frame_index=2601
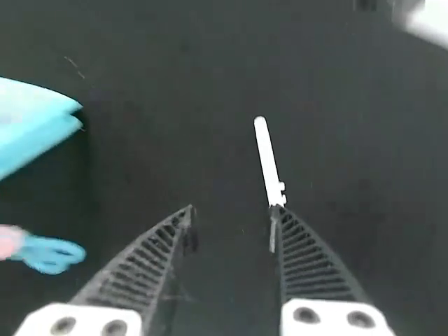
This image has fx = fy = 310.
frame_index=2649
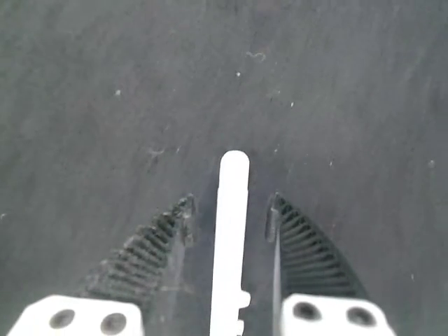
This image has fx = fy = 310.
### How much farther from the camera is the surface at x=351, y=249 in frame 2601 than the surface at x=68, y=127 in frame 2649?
16.2 cm

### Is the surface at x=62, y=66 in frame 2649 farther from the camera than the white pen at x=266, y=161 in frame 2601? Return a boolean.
False

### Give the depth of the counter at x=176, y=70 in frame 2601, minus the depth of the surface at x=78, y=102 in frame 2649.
19.4 cm

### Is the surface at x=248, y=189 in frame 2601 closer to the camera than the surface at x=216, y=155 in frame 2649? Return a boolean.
False

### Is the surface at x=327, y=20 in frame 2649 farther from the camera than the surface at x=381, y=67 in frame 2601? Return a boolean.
False

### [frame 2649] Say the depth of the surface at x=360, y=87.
13.0 cm

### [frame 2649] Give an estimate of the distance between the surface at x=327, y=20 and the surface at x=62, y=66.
10.2 cm

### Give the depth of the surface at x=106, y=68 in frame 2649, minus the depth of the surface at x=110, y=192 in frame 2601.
-14.4 cm

